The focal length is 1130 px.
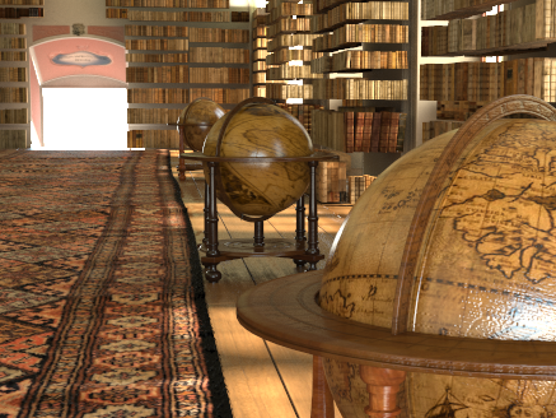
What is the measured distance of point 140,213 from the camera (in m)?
13.8

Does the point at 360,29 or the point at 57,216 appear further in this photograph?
the point at 360,29

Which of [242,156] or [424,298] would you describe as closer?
[424,298]

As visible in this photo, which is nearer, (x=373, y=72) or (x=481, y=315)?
(x=481, y=315)

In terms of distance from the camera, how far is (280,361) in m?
6.17

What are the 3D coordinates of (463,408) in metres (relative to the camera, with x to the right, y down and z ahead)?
(0.36, 0.38, 2.15)

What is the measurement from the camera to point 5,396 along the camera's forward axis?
5388 mm

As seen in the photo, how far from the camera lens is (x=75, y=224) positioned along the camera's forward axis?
12647 millimetres

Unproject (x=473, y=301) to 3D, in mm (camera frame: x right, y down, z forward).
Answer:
(374, 176, 2130)

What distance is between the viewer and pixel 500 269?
6.98 ft

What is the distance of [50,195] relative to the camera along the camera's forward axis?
16368mm

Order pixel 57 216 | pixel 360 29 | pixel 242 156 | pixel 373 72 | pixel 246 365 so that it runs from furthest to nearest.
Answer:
pixel 373 72, pixel 360 29, pixel 57 216, pixel 242 156, pixel 246 365

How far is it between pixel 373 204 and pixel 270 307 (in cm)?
32

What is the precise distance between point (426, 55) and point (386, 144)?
4.54 m

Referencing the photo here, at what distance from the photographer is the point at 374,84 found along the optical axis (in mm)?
15142

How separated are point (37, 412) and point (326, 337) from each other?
10.8 ft

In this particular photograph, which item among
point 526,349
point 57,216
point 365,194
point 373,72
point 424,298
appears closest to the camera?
point 526,349

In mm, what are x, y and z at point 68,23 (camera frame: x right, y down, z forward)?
(-5848, -5169, 32064)

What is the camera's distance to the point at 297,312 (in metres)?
2.37

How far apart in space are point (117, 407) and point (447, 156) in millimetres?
3286

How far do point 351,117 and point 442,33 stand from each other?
507 centimetres

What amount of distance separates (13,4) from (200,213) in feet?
62.2

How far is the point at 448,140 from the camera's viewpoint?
241 cm
